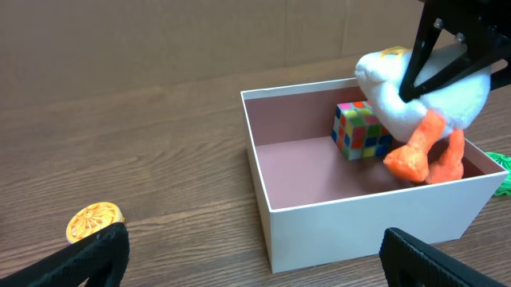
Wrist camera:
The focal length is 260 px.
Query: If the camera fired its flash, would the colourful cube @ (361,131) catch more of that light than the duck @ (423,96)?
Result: No
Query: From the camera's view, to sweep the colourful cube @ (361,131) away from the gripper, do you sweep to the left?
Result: No
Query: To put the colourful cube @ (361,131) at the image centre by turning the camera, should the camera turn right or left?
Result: Right
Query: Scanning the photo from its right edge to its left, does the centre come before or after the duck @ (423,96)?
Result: After
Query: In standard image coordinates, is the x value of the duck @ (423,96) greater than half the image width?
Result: Yes
